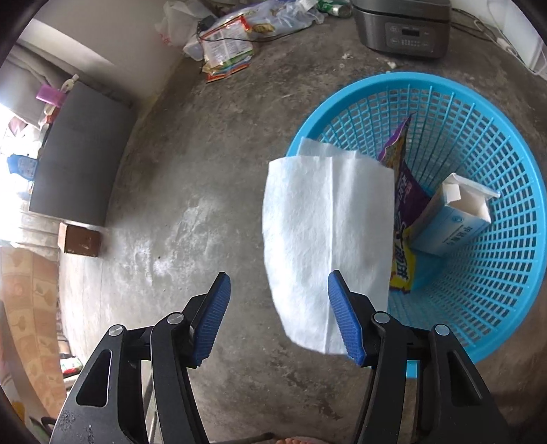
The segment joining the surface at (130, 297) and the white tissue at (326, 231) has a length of 72.6 cm.
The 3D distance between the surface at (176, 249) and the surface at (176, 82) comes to 71.3 cm.
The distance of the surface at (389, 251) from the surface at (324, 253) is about 5.5 cm.
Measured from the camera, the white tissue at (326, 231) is 14.8 cm away.
